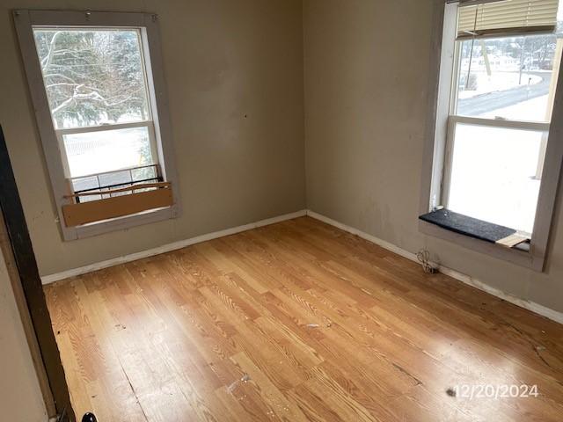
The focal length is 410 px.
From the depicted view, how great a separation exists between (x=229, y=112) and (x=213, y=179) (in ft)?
2.07

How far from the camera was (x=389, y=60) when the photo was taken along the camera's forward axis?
3.16m

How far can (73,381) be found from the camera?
2.14 m

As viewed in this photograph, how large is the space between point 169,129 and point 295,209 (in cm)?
165

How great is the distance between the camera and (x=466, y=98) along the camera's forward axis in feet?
9.21

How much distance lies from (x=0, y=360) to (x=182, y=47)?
3212 millimetres

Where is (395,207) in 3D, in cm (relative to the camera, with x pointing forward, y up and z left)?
(342, 3, -96)

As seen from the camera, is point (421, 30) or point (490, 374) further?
point (421, 30)

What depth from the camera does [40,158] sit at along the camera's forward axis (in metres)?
2.98

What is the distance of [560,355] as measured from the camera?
2.18 m

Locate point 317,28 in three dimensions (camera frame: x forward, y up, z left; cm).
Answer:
(375, 169, -33)

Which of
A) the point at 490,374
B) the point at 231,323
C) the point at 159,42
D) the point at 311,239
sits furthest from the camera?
the point at 311,239

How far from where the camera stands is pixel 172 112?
342 centimetres

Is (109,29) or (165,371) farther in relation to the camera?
(109,29)

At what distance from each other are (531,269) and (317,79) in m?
2.46

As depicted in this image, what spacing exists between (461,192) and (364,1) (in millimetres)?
1691

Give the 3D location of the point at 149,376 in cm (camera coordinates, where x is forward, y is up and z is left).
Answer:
(217, -89, 70)

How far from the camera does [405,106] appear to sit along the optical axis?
10.2ft

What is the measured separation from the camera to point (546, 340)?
2303mm

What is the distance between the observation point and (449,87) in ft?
9.38

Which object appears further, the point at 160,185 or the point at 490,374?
the point at 160,185

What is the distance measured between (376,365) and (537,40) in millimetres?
2047

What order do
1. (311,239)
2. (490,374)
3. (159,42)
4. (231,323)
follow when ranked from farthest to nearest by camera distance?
1. (311,239)
2. (159,42)
3. (231,323)
4. (490,374)
